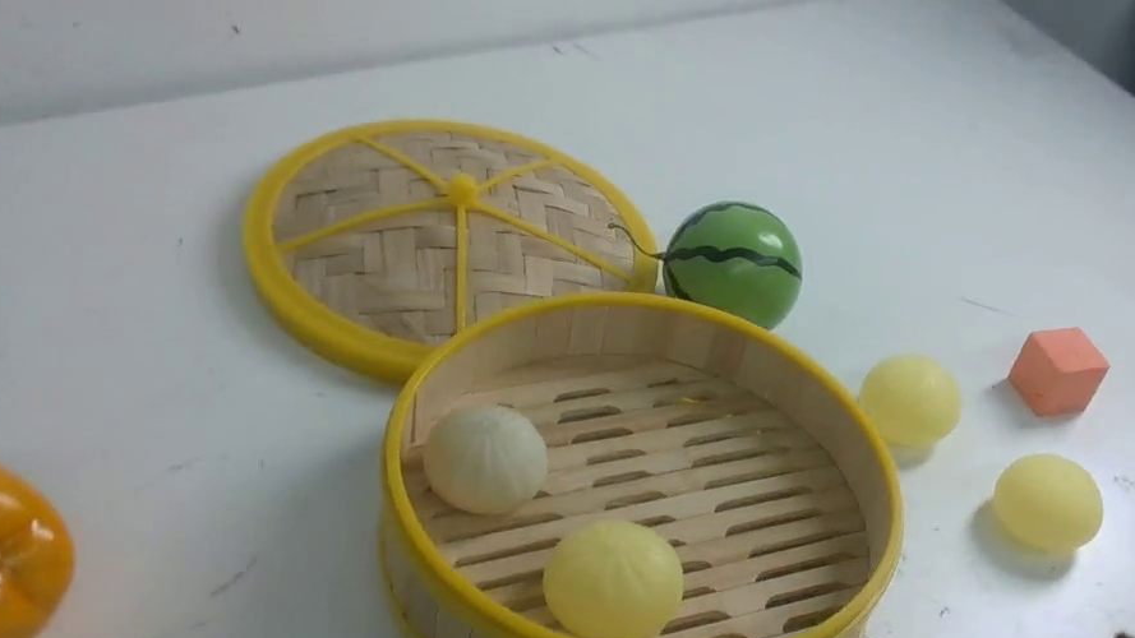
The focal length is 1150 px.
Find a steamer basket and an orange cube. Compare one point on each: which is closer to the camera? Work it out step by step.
Steamer basket: at (715, 447), depth ≈ 53.4 cm
Orange cube: at (1061, 366), depth ≈ 62.3 cm
Comparison: 53.4 < 62.3
Answer: steamer basket
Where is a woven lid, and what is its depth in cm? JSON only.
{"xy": [425, 223], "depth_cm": 59.0}
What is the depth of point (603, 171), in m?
0.728
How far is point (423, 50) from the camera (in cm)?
77.9
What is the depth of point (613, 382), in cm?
54.9
